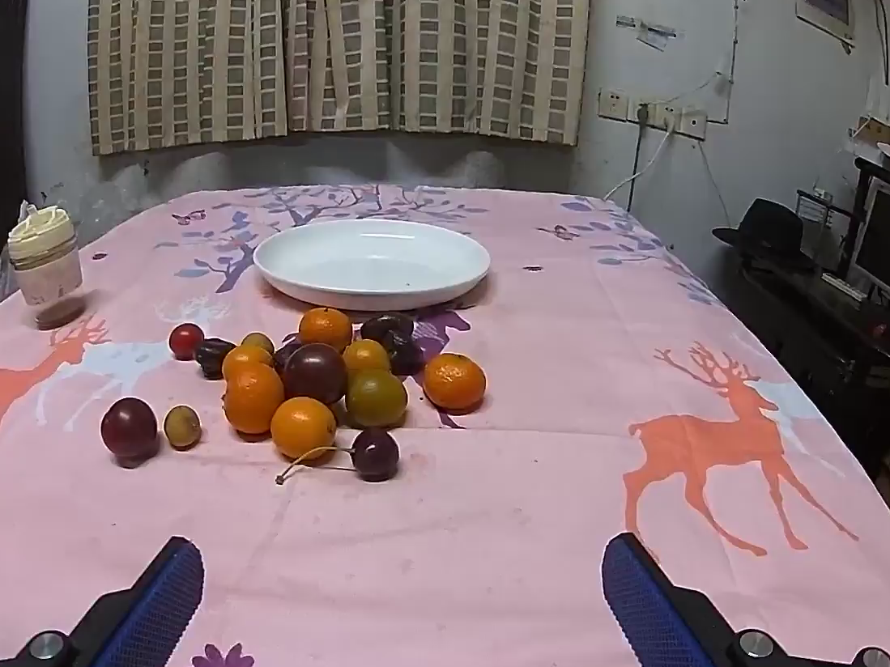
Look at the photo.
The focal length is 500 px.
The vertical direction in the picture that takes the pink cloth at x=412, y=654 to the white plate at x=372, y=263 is up.
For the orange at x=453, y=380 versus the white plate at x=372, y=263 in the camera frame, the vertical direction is down.
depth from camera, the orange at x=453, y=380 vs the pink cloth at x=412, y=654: farther
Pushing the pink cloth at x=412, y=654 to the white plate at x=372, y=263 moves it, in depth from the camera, farther
